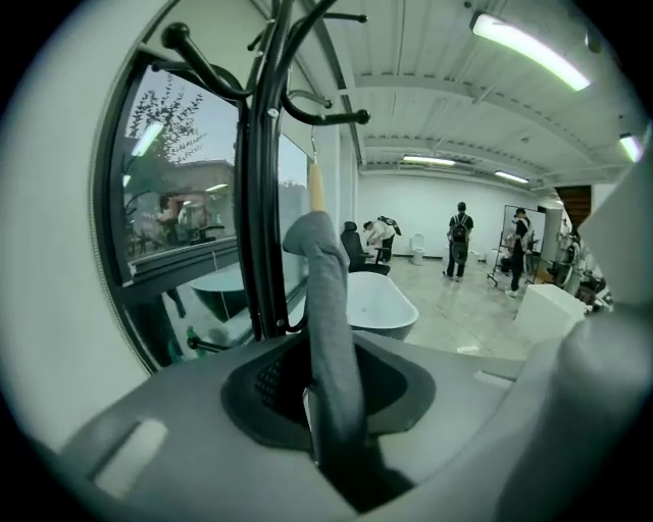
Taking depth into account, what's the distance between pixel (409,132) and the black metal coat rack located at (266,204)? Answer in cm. ~341.0cm
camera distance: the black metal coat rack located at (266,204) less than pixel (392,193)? Yes
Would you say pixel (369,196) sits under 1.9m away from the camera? No
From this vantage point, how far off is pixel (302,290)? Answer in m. ~1.615m
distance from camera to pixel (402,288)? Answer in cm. ~256.0cm
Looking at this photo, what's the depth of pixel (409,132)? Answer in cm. ~213.0cm
